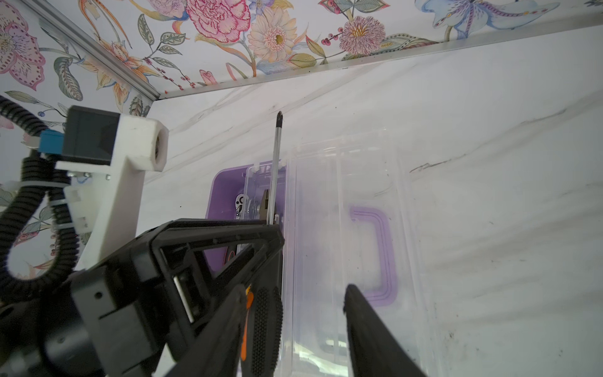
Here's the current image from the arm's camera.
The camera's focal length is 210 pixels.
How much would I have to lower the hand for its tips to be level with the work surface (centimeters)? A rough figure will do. The drop is 25 cm.
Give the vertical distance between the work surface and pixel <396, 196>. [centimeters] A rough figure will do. It's 0 cm up.
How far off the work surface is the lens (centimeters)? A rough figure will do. It's 35 cm up.
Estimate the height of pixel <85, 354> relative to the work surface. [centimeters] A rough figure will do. It's 26 cm up.
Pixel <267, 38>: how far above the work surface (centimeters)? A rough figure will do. It's 7 cm up.
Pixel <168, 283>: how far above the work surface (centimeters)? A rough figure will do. It's 25 cm up.
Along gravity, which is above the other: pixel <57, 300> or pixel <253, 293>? It's pixel <57, 300>.
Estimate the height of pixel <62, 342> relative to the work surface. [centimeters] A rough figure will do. Its height is 27 cm.
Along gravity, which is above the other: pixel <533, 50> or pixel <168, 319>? Pixel <168, 319> is higher.
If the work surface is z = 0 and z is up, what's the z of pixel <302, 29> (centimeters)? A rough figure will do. Its height is 7 cm.
